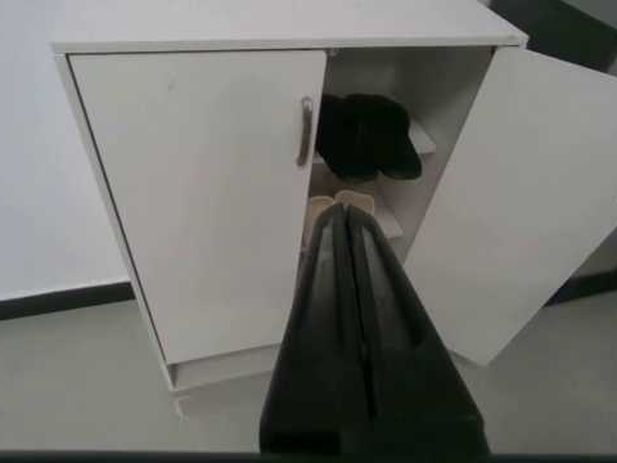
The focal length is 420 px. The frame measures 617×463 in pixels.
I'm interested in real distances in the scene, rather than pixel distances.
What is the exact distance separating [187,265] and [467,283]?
1.529 feet

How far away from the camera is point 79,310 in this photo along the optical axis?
0.964 m

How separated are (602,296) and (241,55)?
125.1 cm

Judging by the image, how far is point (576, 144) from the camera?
0.510 m

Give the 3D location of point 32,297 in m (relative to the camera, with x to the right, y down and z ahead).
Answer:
(-0.593, 0.142, 0.907)

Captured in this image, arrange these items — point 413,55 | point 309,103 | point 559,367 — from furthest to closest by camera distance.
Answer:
point 559,367 > point 413,55 > point 309,103

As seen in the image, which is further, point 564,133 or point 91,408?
point 91,408

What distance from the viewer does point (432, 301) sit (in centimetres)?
79.2

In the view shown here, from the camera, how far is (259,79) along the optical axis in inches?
16.02

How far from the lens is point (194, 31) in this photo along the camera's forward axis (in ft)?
1.225

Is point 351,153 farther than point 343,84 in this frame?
No

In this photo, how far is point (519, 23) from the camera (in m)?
0.671

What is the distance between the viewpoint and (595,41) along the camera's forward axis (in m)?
0.552

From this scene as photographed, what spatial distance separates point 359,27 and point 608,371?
108.0 centimetres

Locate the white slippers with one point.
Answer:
(315,206)

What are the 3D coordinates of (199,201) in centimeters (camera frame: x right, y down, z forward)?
(-12.7, -3.5, 49.7)

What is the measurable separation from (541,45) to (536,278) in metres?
0.354

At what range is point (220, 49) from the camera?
37.4 centimetres
